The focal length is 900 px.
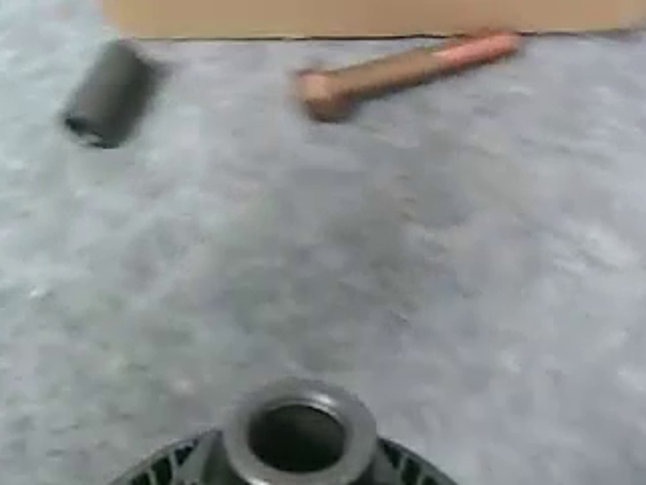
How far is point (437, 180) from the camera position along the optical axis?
28.1 centimetres

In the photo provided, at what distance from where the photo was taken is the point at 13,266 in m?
0.295

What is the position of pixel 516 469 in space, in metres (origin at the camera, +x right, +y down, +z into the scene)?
(0.050, 0.059, 0.229)

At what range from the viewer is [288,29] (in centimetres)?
32.1

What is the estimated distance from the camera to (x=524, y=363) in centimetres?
24.4

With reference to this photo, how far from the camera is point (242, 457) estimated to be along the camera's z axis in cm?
11.1

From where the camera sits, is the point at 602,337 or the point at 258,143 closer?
the point at 602,337

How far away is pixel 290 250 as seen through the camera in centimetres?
27.8

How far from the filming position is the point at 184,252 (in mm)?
285

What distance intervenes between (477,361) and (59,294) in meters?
0.132

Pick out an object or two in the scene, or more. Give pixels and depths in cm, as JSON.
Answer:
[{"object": "black cylindrical sleeve", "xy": [109, 91], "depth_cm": 30.4}]

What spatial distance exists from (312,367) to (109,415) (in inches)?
2.38

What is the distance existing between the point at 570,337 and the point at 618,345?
0.013 meters

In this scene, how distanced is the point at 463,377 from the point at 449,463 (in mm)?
25

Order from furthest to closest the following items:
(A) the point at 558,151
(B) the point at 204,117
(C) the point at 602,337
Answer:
(B) the point at 204,117, (A) the point at 558,151, (C) the point at 602,337

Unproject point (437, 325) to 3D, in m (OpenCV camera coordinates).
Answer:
(0.033, 0.023, 0.255)

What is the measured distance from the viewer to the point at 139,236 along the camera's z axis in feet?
0.957

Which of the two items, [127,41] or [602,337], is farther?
[127,41]
